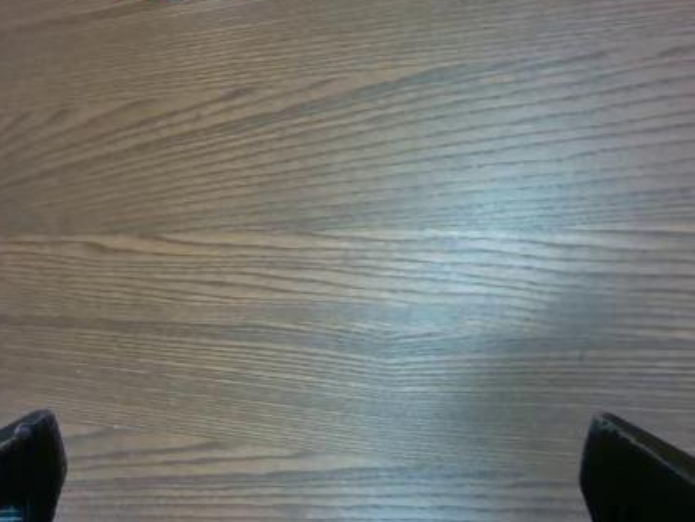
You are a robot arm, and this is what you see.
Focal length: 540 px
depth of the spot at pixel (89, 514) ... 0.445 metres
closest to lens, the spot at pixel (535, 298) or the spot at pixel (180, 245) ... The spot at pixel (535, 298)
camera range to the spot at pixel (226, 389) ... 0.420 metres
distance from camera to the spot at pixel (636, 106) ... 0.360 metres
